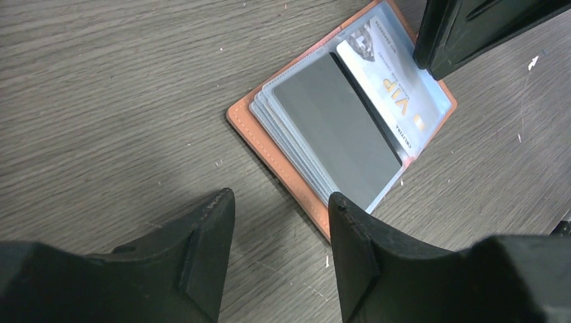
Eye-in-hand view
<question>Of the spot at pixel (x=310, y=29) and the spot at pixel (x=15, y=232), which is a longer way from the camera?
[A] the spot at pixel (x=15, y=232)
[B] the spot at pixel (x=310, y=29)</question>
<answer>[B] the spot at pixel (x=310, y=29)</answer>
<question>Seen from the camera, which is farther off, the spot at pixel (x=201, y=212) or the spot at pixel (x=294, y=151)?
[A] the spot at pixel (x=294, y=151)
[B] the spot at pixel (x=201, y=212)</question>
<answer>[A] the spot at pixel (x=294, y=151)</answer>
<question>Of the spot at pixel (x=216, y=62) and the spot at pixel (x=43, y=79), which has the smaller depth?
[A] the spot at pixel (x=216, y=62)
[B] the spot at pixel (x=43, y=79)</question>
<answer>[B] the spot at pixel (x=43, y=79)</answer>
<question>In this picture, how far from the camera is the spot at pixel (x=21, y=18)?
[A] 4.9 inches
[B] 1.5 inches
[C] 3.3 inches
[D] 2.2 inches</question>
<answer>[A] 4.9 inches</answer>
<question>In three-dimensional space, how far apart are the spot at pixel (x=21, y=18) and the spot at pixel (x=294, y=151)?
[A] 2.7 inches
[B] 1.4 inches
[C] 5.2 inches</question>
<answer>[C] 5.2 inches</answer>
